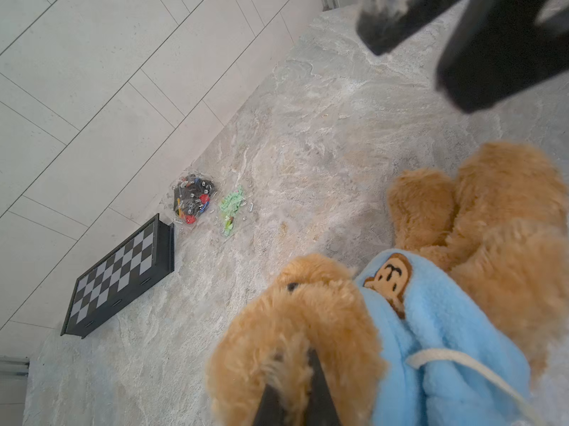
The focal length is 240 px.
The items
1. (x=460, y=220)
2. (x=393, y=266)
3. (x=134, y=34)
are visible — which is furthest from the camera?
(x=134, y=34)

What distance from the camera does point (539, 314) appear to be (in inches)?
4.41

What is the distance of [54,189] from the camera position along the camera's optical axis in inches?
20.45

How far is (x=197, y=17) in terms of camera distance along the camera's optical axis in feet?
1.877

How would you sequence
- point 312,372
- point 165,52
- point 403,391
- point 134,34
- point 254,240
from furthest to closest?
point 165,52
point 134,34
point 254,240
point 403,391
point 312,372

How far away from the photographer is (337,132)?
16.20 inches

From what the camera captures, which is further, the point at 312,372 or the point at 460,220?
the point at 460,220

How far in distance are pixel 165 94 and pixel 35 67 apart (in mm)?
206

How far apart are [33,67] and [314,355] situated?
651 mm

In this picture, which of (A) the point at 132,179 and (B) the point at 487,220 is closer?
(B) the point at 487,220

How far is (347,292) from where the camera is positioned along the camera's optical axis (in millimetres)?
117

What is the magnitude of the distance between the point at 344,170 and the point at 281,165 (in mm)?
128

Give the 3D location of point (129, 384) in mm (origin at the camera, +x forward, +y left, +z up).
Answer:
(360, 235, -245)

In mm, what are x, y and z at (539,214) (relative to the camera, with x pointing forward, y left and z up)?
(139, -156, -1)

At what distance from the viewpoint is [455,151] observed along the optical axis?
0.285m

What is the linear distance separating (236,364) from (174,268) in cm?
40.7

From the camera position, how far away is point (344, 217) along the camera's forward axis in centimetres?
31.7

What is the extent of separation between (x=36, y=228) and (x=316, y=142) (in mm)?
601

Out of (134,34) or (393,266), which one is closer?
(393,266)

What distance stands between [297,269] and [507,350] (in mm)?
108

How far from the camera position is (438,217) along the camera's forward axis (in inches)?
7.75

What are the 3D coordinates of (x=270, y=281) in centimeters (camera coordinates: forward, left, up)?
(32.4, 1.9, -8.9)

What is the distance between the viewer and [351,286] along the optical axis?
123mm
